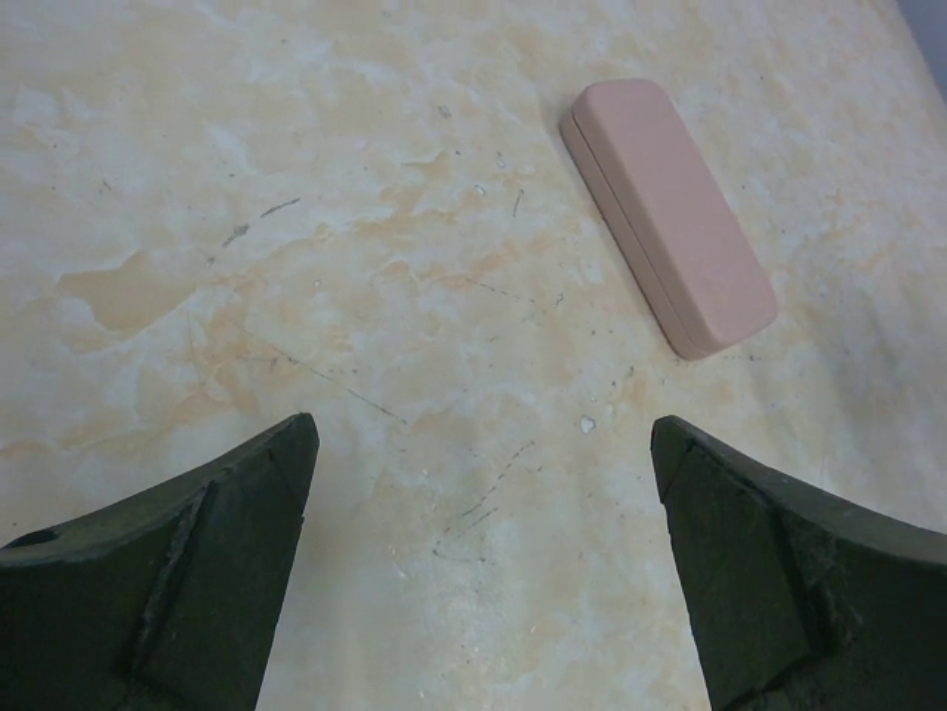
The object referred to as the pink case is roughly 159 millimetres long.
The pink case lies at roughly 306 millimetres from the camera.
